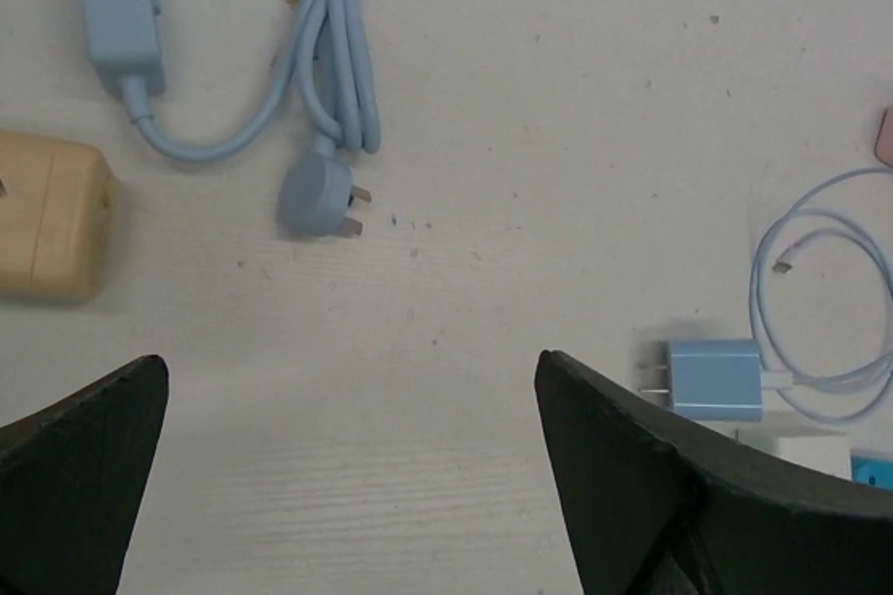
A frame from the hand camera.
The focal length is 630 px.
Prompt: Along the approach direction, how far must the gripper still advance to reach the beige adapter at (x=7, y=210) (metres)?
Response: About 0.074 m.

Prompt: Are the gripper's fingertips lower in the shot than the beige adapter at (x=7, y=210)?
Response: Yes.

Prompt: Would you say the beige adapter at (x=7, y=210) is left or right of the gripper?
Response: For the beige adapter at (x=7, y=210), it's left.

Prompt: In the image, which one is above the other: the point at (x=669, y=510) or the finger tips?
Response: The finger tips appear above the point at (x=669, y=510) in the image.

